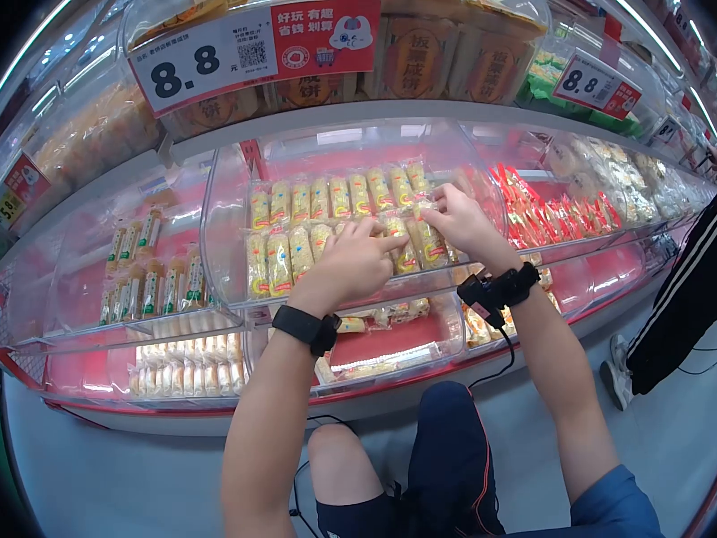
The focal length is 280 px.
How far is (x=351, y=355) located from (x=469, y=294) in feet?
0.974

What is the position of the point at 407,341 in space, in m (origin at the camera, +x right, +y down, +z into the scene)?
(0.100, 0.149, 0.551)

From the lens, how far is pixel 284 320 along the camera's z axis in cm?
22.1

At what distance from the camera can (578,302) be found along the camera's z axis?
54.1 centimetres

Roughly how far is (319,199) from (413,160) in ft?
0.618

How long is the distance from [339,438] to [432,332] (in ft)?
0.964

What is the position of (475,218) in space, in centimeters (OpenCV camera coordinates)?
(13.0, -5.7, 28.3)

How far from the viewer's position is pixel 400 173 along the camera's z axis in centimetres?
44.5

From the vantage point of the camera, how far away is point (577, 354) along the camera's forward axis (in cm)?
21.7

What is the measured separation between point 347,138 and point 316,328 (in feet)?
2.997

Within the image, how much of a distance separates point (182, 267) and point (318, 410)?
43.3 cm

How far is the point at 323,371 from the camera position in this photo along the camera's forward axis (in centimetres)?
45.5

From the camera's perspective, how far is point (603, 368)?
69.5 centimetres

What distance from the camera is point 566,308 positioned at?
1.754 ft

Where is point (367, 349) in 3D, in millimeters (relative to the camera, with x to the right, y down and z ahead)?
(18, 160, 533)

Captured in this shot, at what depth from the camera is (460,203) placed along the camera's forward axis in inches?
11.67

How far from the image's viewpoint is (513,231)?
32.7 cm
